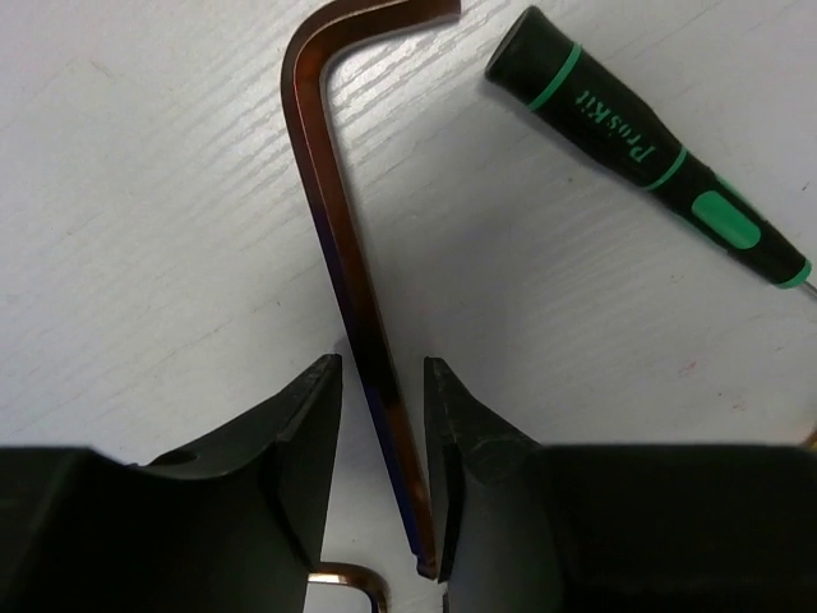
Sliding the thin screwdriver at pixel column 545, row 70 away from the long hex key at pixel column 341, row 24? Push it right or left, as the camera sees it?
right
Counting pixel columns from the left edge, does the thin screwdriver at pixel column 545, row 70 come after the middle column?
yes
